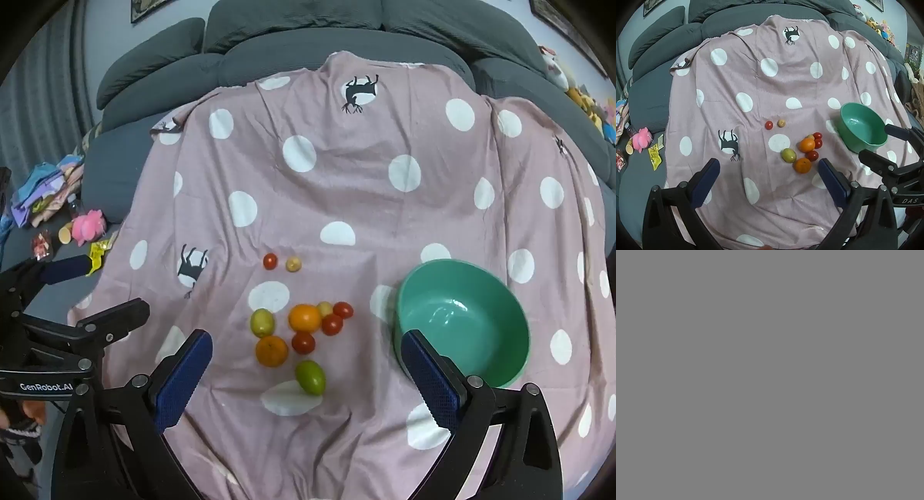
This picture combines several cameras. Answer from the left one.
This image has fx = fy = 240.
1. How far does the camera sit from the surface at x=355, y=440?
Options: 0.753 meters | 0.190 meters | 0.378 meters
0.190 meters
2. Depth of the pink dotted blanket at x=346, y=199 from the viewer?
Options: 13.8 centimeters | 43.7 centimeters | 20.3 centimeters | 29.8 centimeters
43.7 centimeters
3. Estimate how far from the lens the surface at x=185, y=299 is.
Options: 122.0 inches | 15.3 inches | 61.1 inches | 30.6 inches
15.3 inches
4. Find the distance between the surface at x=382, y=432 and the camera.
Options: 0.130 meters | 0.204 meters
0.204 meters
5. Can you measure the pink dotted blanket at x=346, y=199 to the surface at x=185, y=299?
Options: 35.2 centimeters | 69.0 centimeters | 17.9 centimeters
35.2 centimeters
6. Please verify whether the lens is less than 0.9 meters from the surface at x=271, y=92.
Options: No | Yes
Yes
